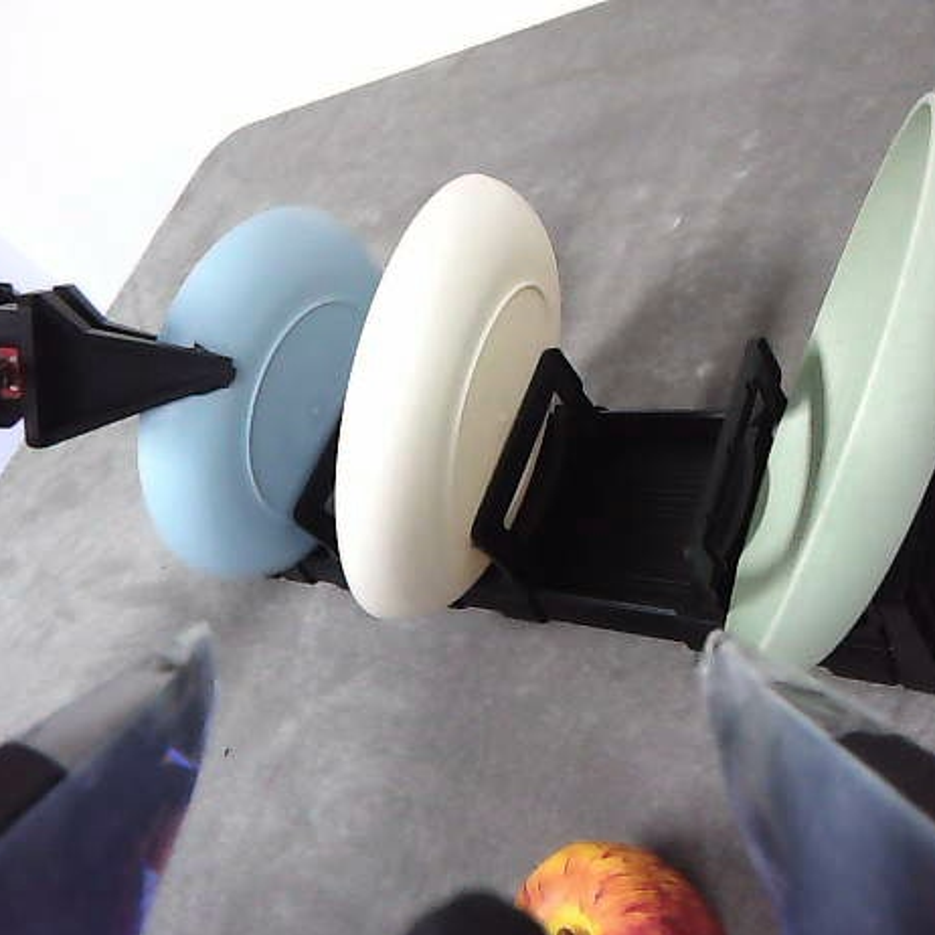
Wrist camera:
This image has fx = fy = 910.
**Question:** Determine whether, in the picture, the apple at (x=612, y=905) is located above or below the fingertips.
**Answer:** Below

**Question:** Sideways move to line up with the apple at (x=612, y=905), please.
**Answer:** Right: 4.8 centimetres

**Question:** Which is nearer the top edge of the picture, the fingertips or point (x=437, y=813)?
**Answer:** The fingertips

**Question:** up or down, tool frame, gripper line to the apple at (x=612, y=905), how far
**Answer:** Down: 15.8 centimetres

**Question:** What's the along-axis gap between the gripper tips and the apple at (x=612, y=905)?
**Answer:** 10.7 centimetres

